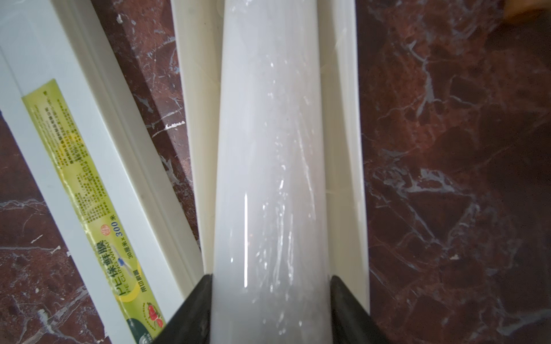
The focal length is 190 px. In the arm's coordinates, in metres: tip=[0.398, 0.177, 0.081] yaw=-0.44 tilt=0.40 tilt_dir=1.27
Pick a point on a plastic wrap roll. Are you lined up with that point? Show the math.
Plastic wrap roll: pixel (269, 149)
Going straight down, the gripper lands at: (270, 283)
Error right in the picture ≈ -0.001 m
Error up in the picture ≈ 0.060 m
Picture right, in the arm's axes = (cos(yaw), sin(yaw)) = (cos(-0.44), sin(-0.44)) = (0.905, -0.426)
Picture up, in the arm's axes = (-sin(yaw), cos(yaw)) = (0.426, 0.905)
Move = error right · picture right + error up · picture up = -0.001 · (0.905, -0.426) + 0.060 · (0.426, 0.905) = (0.025, 0.055) m
New position = tip + move = (0.398, 0.177) + (0.025, 0.055) = (0.423, 0.232) m
Length of the move = √(0.025² + 0.055²) = 0.060 m
Lined up (within 0.02 m)? 0.060 ≥ 0.02, so no
